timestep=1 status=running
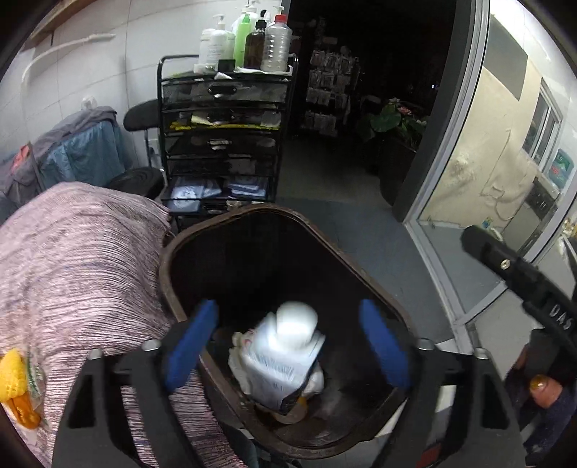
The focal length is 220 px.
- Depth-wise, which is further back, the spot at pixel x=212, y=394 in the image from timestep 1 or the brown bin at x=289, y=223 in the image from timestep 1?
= brown bin at x=289, y=223 in the image from timestep 1
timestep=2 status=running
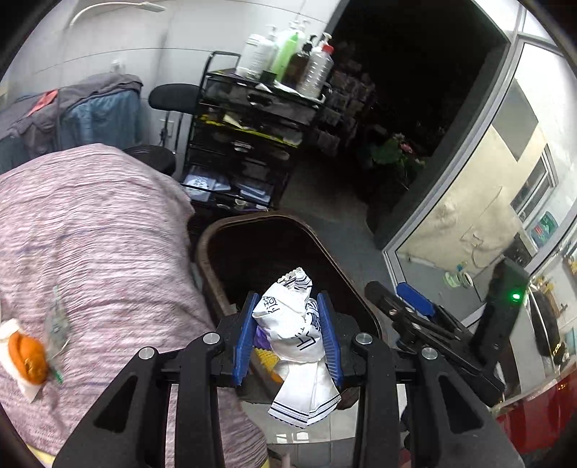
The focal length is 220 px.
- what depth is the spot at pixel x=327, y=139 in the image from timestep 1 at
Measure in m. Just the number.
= 2.550
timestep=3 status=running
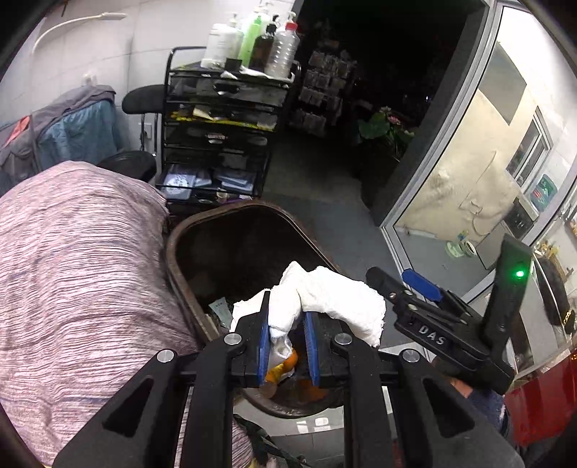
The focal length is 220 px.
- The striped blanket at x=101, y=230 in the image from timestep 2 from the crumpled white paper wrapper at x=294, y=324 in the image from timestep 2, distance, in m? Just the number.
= 0.209
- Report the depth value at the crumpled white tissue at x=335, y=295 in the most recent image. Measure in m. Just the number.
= 0.103
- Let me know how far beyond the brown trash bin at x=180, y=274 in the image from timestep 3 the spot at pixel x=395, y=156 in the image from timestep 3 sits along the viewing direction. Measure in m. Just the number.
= 1.332
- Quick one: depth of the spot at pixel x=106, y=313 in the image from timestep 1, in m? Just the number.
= 0.124
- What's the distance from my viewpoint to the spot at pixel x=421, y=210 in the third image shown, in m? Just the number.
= 1.388
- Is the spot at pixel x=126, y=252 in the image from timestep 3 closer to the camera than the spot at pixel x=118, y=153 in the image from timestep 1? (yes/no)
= Yes.
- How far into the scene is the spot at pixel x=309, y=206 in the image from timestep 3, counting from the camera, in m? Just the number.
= 1.567
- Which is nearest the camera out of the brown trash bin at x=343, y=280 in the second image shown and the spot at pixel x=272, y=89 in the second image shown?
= brown trash bin at x=343, y=280 in the second image shown
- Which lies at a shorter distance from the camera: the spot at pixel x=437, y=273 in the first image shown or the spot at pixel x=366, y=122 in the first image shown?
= spot at pixel x=437, y=273 in the first image shown
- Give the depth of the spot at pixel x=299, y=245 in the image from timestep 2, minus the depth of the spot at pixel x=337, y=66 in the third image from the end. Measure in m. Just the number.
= -1.480
